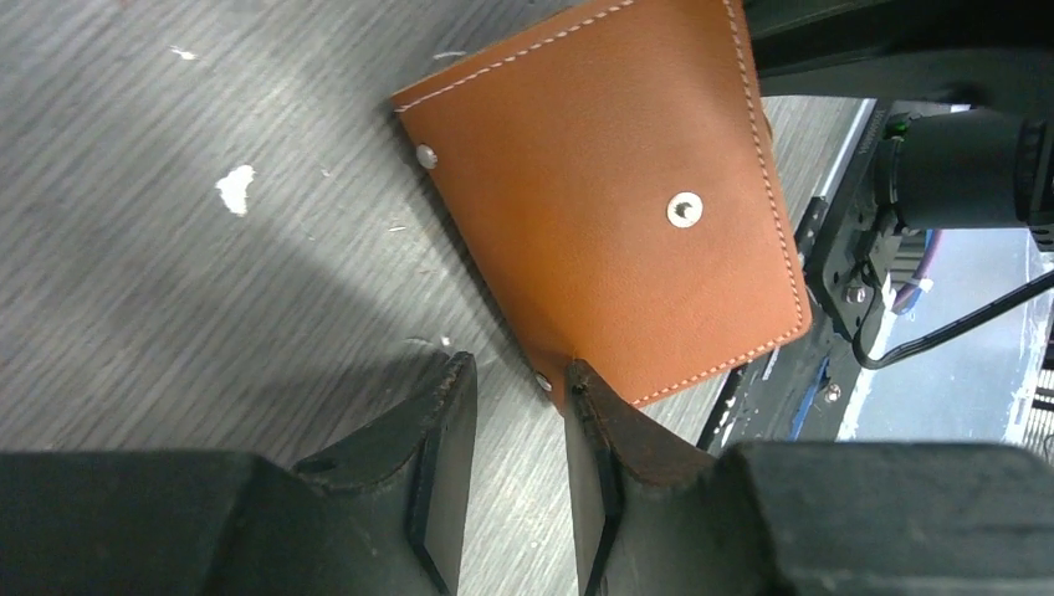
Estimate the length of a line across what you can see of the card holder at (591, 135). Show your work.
Physical size: about 7.9 cm
Edges: (479, 269), (768, 133)
Size in pixels = sqrt((768 - 479)^2 + (269 - 133)^2) = 319 px
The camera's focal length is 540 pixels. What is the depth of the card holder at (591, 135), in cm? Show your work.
Depth = focal length * physical size / size in pixels = 540 * 7.9 / 319 = 13.4 cm
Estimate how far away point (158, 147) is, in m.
0.105
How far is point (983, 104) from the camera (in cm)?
10.7
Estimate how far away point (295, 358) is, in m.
0.124
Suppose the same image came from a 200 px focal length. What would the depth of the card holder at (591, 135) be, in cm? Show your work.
Depth = focal length * physical size / size in pixels = 200 * 7.9 / 319 = 5.0 cm
